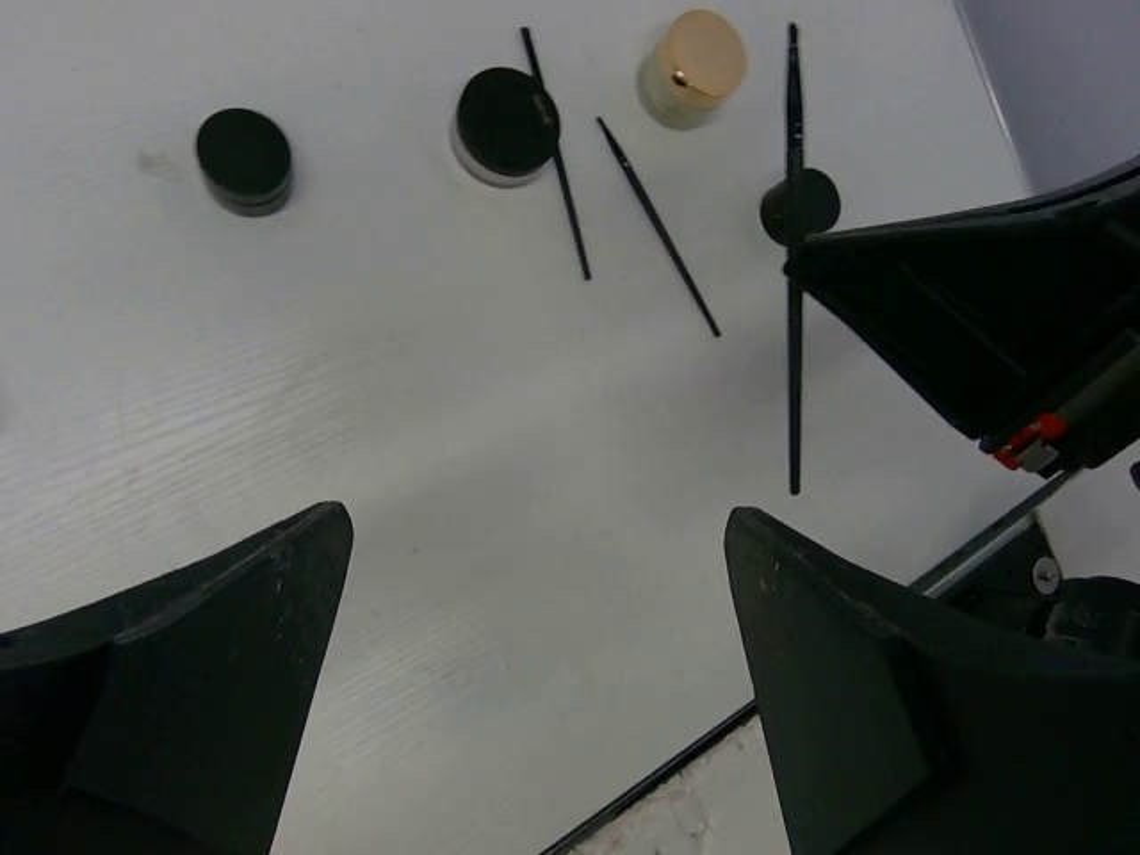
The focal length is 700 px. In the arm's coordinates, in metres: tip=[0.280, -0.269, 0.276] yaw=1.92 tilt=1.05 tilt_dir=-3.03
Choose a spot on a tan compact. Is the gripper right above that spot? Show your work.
Tan compact: pixel (695, 68)
Where the gripper would land: (379, 522)
Offset right in the picture ~ 0.169 m
Offset up in the picture ~ 0.274 m
Picture right, in the arm's axes = (cos(yaw), sin(yaw)) = (cos(1.92), sin(1.92)) = (-0.342, 0.940)
Picture up, in the arm's axes = (-sin(yaw), cos(yaw)) = (-0.940, -0.342)
Move = offset right * picture right + offset up * picture up = 0.169 * (-0.342, 0.940) + 0.274 * (-0.940, -0.342) = (-0.315, 0.065) m
New position = tip + move = (0.280, -0.269) + (-0.315, 0.065) = (-0.035, -0.204) m
Distance to move = sqrt((-0.315)**2 + 0.065**2) = 0.322 m
Lined up (within 0.02 m)? 0.322 >= 0.02, so no
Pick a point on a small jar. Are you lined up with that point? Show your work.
Small jar: pixel (244, 161)
Where the gripper would land: (379, 522)
Offset right in the picture ~ -0.077 m
Offset up in the picture ~ 0.178 m
Picture right, in the arm's axes = (cos(yaw), sin(yaw)) = (cos(1.92), sin(1.92)) = (-0.342, 0.940)
Picture up, in the arm's axes = (-sin(yaw), cos(yaw)) = (-0.940, -0.342)
Move = offset right * picture right + offset up * picture up = -0.077 * (-0.342, 0.940) + 0.178 * (-0.940, -0.342) = (-0.141, -0.133) m
New position = tip + move = (0.280, -0.269) + (-0.141, -0.133) = (0.139, -0.402) m
Distance to move = sqrt((-0.141)**2 + (-0.133)**2) = 0.194 m
Lined up (within 0.02 m)? 0.194 >= 0.02, so no
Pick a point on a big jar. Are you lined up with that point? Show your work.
Big jar: pixel (508, 122)
Where the gripper would land: (379, 522)
Offset right in the picture ~ 0.058 m
Offset up in the picture ~ 0.228 m
Picture right, in the arm's axes = (cos(yaw), sin(yaw)) = (cos(1.92), sin(1.92)) = (-0.342, 0.940)
Picture up, in the arm's axes = (-sin(yaw), cos(yaw)) = (-0.940, -0.342)
Move = offset right * picture right + offset up * picture up = 0.058 * (-0.342, 0.940) + 0.228 * (-0.940, -0.342) = (-0.234, -0.023) m
New position = tip + move = (0.280, -0.269) + (-0.234, -0.023) = (0.046, -0.292) m
Distance to move = sqrt((-0.234)**2 + (-0.023)**2) = 0.235 m
Lined up (within 0.02 m)? 0.235 >= 0.02, so no
